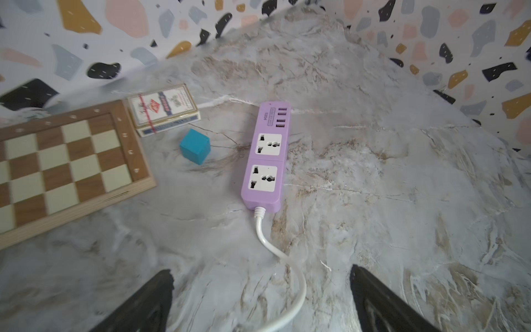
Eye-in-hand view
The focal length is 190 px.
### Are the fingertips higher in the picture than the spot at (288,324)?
Yes.

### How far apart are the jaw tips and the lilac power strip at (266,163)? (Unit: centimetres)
I'd put it at 16.4 centimetres.

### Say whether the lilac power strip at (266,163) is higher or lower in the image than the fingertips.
The lilac power strip at (266,163) is higher in the image.

